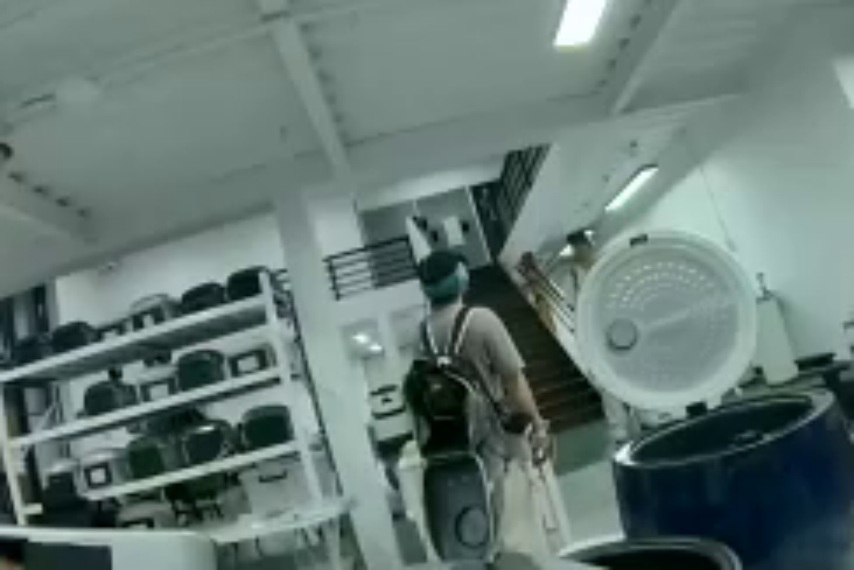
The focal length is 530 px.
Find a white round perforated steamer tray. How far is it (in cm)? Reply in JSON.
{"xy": [663, 312], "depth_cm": 76.4}
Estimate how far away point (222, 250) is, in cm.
414.8
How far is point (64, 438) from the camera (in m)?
2.709
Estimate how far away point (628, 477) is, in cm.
55.7
